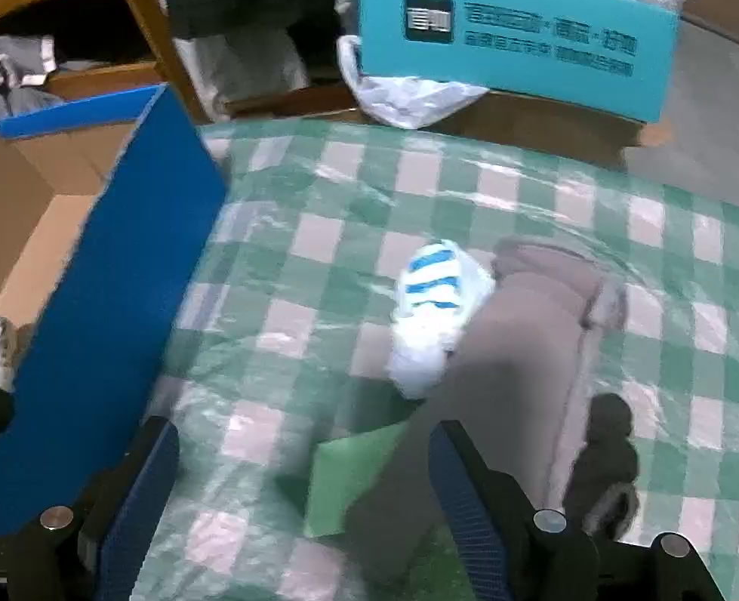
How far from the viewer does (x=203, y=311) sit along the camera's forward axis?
0.29 meters

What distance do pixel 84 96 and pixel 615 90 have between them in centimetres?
100.3

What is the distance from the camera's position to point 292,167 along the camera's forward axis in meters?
0.34

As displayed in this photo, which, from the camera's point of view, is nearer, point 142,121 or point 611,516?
point 611,516

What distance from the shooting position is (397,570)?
213 millimetres

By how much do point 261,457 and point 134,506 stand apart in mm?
191

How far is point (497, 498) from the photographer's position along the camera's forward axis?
0.08 m

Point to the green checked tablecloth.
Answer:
(735, 350)

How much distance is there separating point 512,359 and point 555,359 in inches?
1.00

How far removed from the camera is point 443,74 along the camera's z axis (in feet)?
1.50

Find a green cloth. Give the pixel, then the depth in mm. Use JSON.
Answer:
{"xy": [351, 479], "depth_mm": 254}

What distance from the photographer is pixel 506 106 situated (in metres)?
0.48

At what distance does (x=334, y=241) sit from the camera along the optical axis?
322mm

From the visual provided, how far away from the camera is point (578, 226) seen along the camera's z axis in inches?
12.34

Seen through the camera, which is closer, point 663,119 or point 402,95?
point 402,95

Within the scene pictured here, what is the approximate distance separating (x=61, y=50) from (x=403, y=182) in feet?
3.23

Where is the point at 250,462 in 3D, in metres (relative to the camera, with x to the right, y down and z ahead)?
(-0.068, 0.096, 0.256)

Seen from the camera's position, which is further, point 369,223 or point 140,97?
point 369,223

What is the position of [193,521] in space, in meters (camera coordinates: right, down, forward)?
(-0.100, 0.130, 0.237)
